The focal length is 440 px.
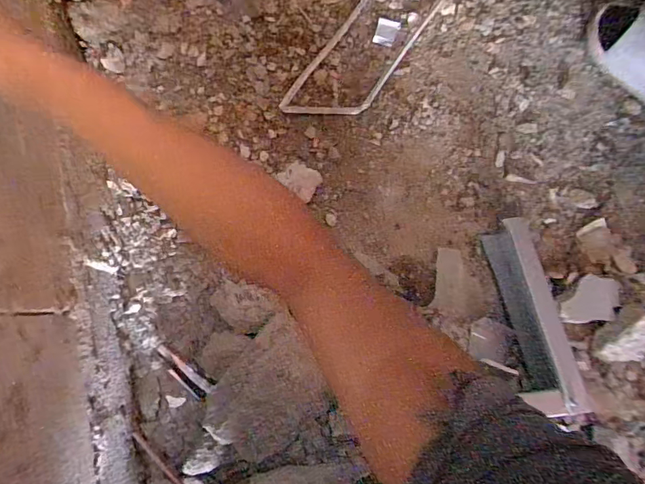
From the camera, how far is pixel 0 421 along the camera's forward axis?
395 mm

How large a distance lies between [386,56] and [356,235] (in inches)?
13.08

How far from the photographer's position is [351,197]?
29.35 inches

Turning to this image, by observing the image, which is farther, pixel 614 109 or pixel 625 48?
pixel 625 48

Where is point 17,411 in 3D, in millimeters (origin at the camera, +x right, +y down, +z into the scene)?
(-291, 162, 417)

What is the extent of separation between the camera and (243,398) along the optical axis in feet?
2.031

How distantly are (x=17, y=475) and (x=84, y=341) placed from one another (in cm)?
17.6

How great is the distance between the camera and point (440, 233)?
73.1cm

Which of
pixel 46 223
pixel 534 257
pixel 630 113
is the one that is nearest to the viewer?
pixel 46 223

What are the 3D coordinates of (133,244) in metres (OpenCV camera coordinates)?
(-0.311, 0.005, 0.717)

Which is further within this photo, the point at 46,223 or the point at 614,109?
the point at 614,109

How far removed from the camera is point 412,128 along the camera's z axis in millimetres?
765

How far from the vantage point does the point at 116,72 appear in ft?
2.484

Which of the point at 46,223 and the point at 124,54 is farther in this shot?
the point at 124,54

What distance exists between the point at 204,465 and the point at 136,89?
24.47 inches

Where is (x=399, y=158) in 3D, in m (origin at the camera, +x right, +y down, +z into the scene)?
(0.133, -0.144, 0.754)

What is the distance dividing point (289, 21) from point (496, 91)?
390 mm

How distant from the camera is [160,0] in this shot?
2.549 feet

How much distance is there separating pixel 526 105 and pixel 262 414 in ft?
2.234

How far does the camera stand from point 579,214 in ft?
2.377

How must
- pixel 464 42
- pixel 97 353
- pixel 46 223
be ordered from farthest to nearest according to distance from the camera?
pixel 464 42
pixel 97 353
pixel 46 223

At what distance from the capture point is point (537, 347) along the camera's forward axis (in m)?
0.624

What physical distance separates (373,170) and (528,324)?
1.123 feet
